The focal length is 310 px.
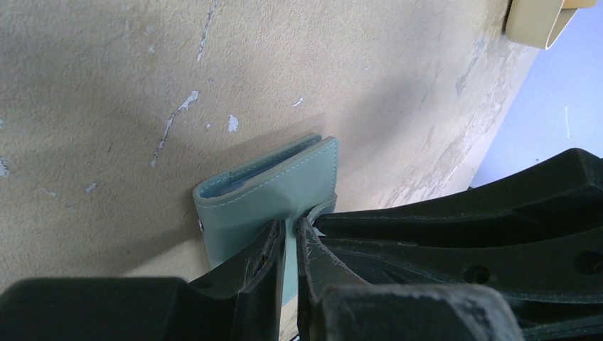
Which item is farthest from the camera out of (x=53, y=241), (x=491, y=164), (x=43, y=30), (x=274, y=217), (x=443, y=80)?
(x=491, y=164)

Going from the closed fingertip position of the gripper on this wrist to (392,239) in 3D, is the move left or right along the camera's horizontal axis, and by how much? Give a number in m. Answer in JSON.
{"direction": "right", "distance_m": 0.052}

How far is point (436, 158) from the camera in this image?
36.7 cm

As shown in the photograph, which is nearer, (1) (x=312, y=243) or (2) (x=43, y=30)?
(2) (x=43, y=30)

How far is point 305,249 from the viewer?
3.93 inches

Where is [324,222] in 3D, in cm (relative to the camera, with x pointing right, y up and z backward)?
(1.0, -2.6, -16.6)

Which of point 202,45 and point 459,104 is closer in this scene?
point 202,45

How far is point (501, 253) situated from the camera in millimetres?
112

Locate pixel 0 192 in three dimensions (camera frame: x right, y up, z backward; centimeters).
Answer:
(-8.0, -0.5, -7.9)

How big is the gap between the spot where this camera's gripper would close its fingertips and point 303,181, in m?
0.022

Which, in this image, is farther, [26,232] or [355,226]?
[355,226]

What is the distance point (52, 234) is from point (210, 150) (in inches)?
2.22

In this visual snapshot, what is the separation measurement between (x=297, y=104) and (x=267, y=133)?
0.021m

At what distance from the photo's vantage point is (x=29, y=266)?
92mm

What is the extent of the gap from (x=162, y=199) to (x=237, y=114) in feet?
0.145

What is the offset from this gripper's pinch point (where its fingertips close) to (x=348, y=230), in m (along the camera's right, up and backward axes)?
(0.030, -0.005, -0.013)

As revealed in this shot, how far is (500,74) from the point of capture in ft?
1.322

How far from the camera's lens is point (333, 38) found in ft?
0.468

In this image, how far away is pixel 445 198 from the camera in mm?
145

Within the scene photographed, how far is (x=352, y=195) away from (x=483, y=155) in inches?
19.55

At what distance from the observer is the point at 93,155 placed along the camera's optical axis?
91mm

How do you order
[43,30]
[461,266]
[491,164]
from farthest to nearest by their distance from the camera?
[491,164] > [461,266] > [43,30]

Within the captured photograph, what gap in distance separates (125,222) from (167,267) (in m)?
0.035

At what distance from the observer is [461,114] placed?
0.360 metres

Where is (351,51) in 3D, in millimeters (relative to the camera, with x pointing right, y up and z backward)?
(23, 63, -157)

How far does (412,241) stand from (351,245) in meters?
0.031

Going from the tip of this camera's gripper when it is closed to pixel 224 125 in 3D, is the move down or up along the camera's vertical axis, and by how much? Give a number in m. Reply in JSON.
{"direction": "up", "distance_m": 0.044}
